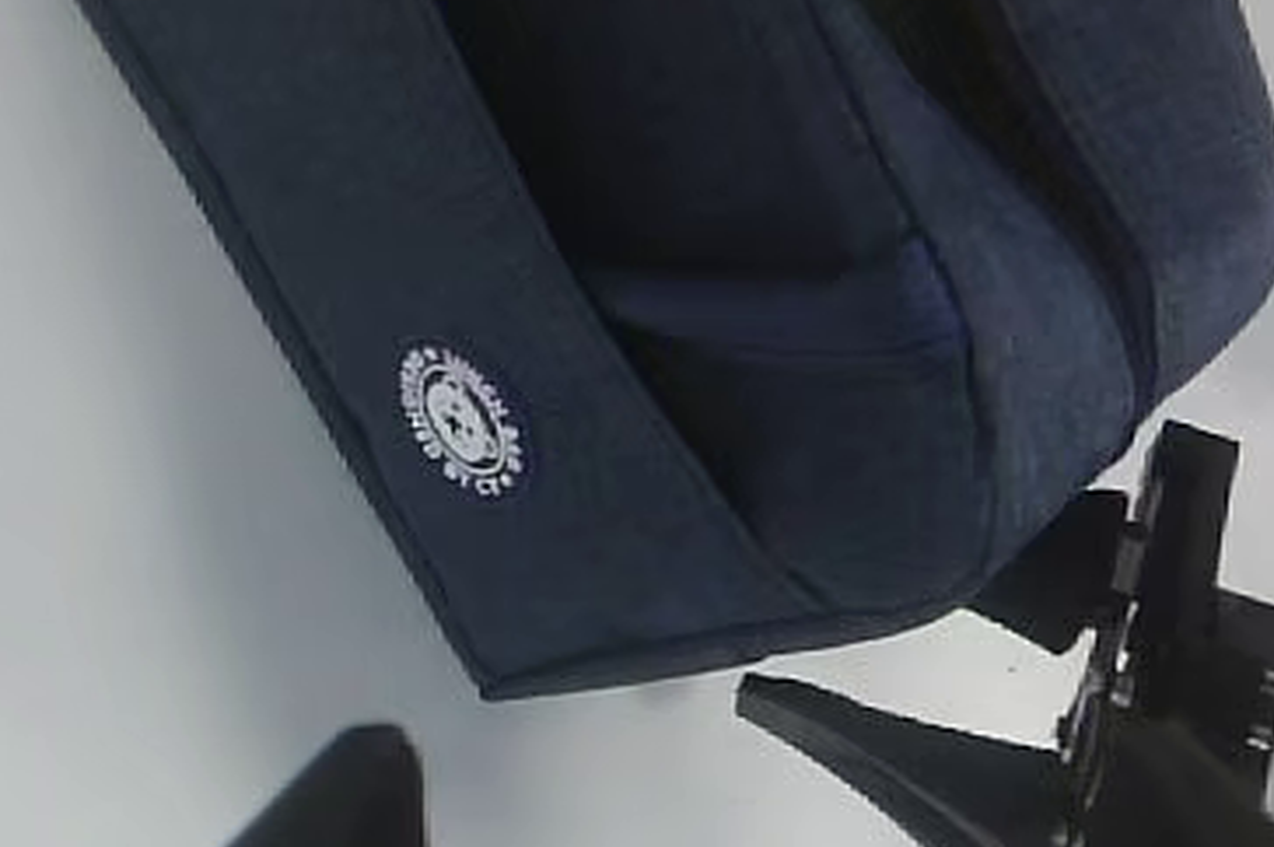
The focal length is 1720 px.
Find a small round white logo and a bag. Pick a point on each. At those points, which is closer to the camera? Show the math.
Small round white logo: pixel (467, 432), depth ≈ 35.2 cm
Bag: pixel (677, 36), depth ≈ 27.9 cm
Depths: 27.9 < 35.2
Closer: bag
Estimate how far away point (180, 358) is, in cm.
39.2
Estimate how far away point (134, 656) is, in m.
0.378
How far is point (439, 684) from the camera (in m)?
0.415
